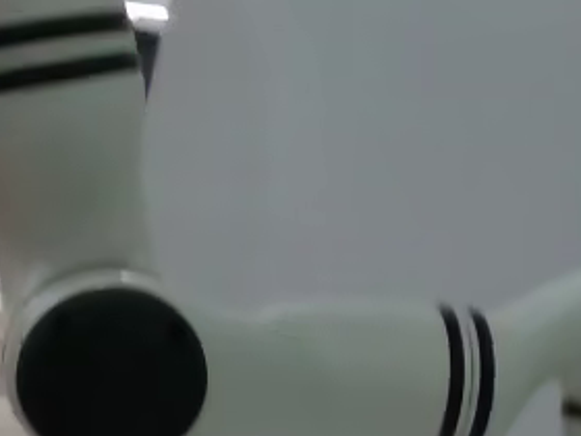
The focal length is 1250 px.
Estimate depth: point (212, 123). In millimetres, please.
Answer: 775 mm
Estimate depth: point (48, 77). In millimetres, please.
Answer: 399 mm
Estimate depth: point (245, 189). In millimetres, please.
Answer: 771 mm
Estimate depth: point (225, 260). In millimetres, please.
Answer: 773 mm
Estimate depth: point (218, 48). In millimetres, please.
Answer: 774 mm
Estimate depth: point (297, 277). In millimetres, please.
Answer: 764 mm
